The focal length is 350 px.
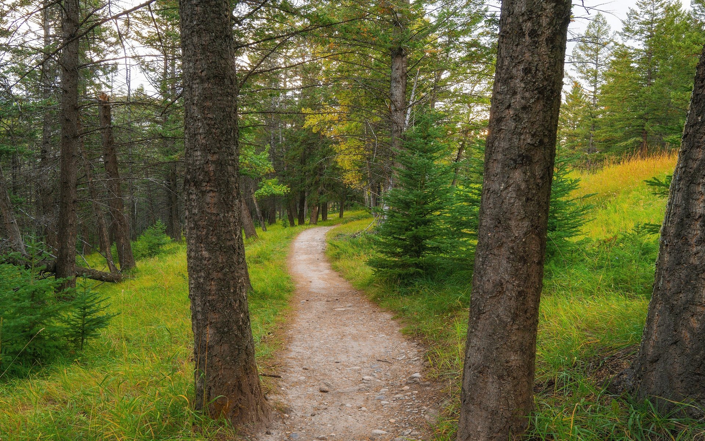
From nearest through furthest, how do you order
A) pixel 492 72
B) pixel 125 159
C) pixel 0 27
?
pixel 0 27 → pixel 492 72 → pixel 125 159

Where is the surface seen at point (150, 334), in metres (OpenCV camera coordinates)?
(-3.10, 1.76, 5.34)

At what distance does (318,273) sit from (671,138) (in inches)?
353

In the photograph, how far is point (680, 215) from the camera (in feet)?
7.47

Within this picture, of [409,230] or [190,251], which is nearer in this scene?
[190,251]

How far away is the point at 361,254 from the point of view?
1214 cm

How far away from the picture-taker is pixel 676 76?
64.7 ft

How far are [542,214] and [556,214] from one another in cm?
372

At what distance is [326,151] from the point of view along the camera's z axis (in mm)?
22234

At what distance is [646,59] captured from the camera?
23391mm

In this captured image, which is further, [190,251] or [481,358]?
[190,251]

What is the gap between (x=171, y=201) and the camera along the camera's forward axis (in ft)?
80.5

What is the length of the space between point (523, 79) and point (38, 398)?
476 centimetres

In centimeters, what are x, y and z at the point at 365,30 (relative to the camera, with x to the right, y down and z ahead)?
(30, -456, 834)

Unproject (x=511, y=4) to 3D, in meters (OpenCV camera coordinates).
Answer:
(0.99, -1.34, 2.17)

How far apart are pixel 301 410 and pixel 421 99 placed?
9328 millimetres

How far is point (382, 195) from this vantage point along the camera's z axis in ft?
26.6

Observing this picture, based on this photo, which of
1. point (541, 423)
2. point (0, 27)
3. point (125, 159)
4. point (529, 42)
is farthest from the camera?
point (125, 159)

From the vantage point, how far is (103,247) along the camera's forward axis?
13.1 m

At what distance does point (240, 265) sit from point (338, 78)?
6.94 metres

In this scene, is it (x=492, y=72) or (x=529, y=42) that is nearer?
(x=529, y=42)

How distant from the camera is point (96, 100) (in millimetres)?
7512

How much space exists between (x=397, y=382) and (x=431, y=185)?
153 inches
